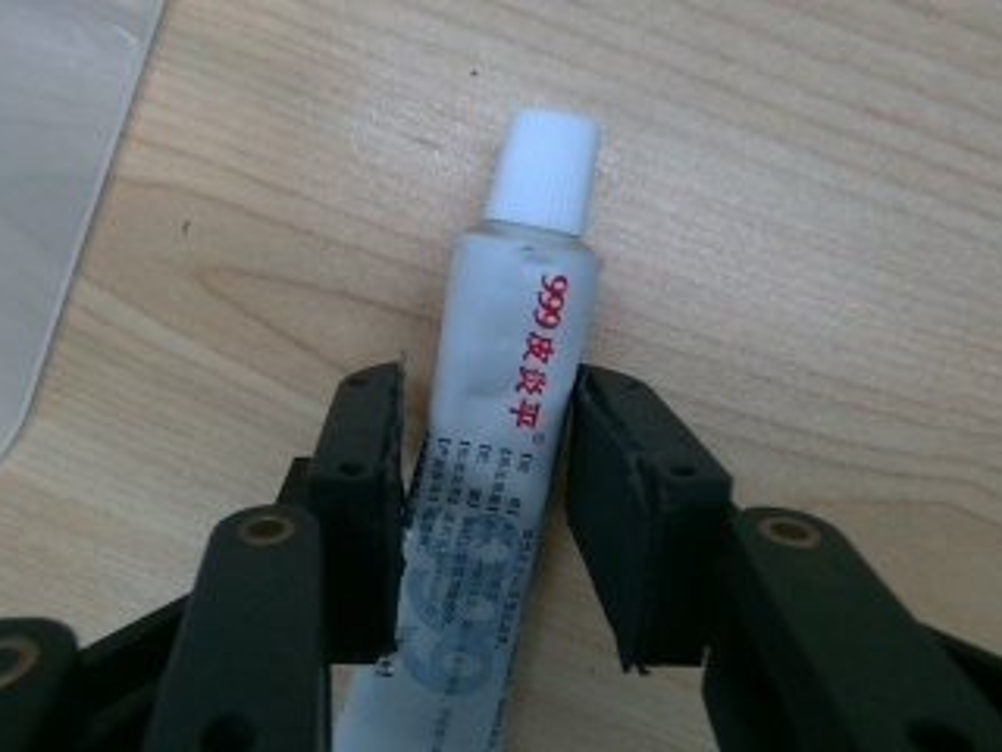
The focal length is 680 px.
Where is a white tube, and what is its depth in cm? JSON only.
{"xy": [424, 703], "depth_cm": 9.0}
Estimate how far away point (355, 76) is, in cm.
11.3
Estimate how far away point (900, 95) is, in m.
0.11
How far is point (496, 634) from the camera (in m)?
0.09
